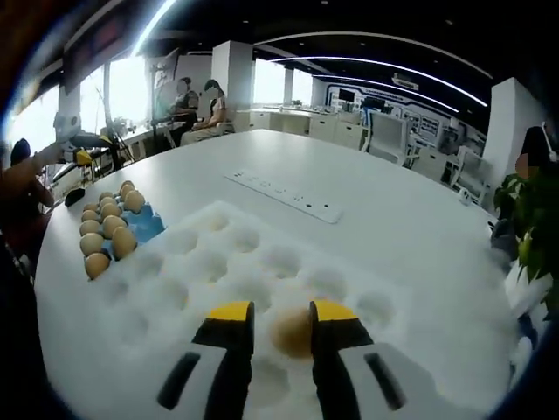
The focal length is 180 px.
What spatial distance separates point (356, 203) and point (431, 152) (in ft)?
7.531

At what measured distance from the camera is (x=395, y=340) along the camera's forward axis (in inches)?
4.18

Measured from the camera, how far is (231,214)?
0.240 meters

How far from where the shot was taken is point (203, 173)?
43.5 cm

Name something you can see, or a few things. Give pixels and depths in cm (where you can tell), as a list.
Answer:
- white egg tray (235, 240): 20.2 cm
- brown egg (293, 332)
- white power strip (284, 197): 35.2 cm

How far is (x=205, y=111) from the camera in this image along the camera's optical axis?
3.780m

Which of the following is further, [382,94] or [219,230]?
[382,94]

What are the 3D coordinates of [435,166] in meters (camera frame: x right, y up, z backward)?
(1.742, 0.554, -1.491)

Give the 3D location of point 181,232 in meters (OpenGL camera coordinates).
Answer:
(-0.124, -0.021, -0.201)

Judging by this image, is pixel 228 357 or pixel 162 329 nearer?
pixel 228 357

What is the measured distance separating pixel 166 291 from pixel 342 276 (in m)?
0.170

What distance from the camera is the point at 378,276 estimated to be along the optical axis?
20.5cm

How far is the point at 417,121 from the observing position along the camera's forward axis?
541.1 centimetres

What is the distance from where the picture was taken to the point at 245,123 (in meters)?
3.439

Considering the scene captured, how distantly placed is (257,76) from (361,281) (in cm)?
613.3

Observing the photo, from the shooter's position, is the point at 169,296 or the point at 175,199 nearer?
the point at 169,296

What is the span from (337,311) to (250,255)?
11.6 cm

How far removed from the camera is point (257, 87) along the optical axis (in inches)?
182.37
